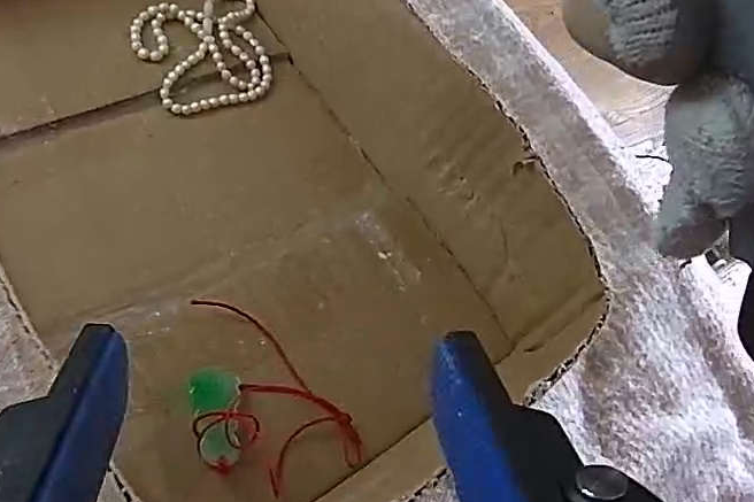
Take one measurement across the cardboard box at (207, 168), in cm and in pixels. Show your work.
Real size ≈ 17.7 cm
Endpoints: (8, 280), (436, 41)
Size in pixels = √((436 − 8)² + (280 − 41)²) = 490 px
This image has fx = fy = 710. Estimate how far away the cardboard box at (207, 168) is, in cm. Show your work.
Depth = focal length × real size / size in pixels = 710 × 17.7 / 490 = 25.6 cm
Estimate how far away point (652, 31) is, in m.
0.108
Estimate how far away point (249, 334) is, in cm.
23.0
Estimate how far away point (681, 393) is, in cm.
27.2
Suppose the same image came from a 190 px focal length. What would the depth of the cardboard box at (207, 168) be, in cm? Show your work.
Depth = focal length × real size / size in pixels = 190 × 17.7 / 490 = 6.9 cm
